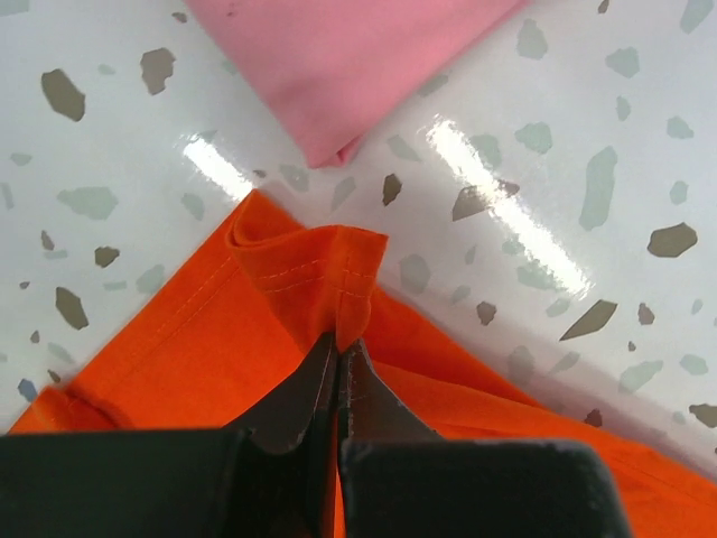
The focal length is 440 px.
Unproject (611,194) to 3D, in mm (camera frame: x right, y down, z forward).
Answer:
(96, -31, 170)

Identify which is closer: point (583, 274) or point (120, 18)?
point (120, 18)

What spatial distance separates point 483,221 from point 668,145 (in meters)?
0.073

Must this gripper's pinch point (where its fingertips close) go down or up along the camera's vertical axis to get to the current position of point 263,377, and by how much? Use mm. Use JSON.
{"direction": "down", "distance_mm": 23}

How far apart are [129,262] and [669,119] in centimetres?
22.3

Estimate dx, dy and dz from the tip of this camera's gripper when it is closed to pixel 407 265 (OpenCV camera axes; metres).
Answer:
(0.025, -0.028, 0.035)

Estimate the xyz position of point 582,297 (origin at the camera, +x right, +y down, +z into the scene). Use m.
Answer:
(0.092, 0.011, 0.185)

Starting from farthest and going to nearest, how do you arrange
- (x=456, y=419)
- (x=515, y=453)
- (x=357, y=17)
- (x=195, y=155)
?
(x=456, y=419)
(x=195, y=155)
(x=357, y=17)
(x=515, y=453)

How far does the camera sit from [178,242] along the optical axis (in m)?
0.184

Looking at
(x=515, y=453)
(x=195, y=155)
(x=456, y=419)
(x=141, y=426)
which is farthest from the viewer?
(x=141, y=426)

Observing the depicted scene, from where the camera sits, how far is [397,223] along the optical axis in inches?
6.98

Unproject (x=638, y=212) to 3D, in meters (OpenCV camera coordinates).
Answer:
(0.108, -0.024, 0.172)

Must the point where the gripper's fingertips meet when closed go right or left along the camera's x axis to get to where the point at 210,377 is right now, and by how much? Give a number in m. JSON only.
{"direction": "left", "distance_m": 0.064}

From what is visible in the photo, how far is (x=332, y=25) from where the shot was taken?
12.4 centimetres

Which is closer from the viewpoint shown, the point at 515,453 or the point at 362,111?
the point at 515,453

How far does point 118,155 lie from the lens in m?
0.173

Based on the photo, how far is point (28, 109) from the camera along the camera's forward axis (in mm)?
168

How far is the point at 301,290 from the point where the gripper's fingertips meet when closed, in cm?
3.5

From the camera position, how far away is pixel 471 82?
15.9 centimetres

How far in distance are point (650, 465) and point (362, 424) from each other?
189 millimetres

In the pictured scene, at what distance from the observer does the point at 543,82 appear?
0.158m

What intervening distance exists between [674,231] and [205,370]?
209 mm

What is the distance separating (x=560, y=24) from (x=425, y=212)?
0.265 ft

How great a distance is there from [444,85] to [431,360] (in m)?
0.110

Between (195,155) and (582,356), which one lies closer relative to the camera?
(195,155)

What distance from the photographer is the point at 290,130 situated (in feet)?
0.491

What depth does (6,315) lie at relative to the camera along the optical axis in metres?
0.199
